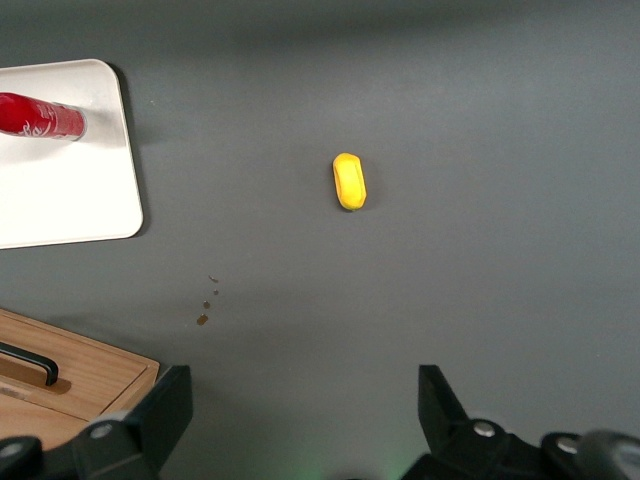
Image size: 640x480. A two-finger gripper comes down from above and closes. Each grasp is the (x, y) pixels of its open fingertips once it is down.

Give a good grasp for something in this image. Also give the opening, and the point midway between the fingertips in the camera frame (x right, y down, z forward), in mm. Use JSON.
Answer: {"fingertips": [[329, 186], [369, 177]], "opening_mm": 60, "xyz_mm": [36, -87, 574]}

